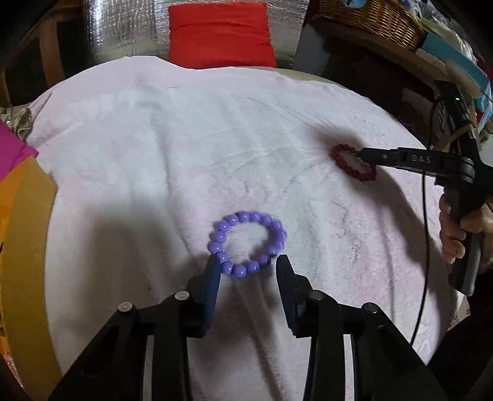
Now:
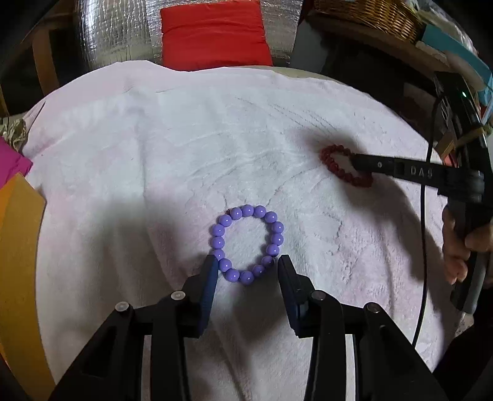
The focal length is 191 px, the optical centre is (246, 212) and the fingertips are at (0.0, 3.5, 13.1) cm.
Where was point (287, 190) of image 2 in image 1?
[300, 180]
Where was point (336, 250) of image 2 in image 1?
[343, 233]
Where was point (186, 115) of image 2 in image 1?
[201, 111]
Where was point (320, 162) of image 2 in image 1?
[328, 158]
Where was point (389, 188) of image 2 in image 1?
[389, 186]
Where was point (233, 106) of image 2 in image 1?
[245, 105]
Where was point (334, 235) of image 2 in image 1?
[341, 221]
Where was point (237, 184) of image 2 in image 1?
[256, 173]
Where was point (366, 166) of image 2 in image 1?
[372, 158]
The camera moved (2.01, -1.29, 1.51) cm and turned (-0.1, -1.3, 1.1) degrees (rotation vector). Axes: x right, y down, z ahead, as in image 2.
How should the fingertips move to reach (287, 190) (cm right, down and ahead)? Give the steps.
In image 1: (300, 180)
Lens distortion: too large to triangulate
Estimated depth ≈ 16.3 cm
Right of the camera = (x − centre x) × depth / focal length = (287 − 246) × 16.3 / 191 = 3.5 cm
Down from the camera = (y − centre y) × depth / focal length = (190 − 212) × 16.3 / 191 = -1.9 cm
Offset = (right, down, depth) − fingertips = (3.5, -1.9, 16.3) − (0.0, 3.5, 13.1) = (3.5, -5.4, 3.2) cm
Between the fingers? no
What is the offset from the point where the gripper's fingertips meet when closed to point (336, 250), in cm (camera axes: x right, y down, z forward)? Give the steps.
In image 1: (343, 233)
Lens distortion: significant, but it mostly cancels in the depth
With the camera's turn undone = (343, 233) rotated by (0.1, 1.3, -1.1) degrees = (349, 231)
Disparity in y = 231 − 250 = -19 px
Pixels from centre = 231 − 212 = 19 px
Depth = (focal length × move down − pixels from centre × move ahead) / disparity = (191 × (-1.29) − 19 × 1.51) / (-19) = (-246.39 − 28.69) / (-19) = -275.08 / (-19) = 14.5 cm
Right of the camera ≈ 7.5 cm
Down from the camera ≈ 3.1 cm
Offset = (right, down, depth) − fingertips = (7.5, 3.1, 14.5) − (0.0, 3.5, 13.1) = (7.5, -0.4, 1.4) cm
Between the fingers? no
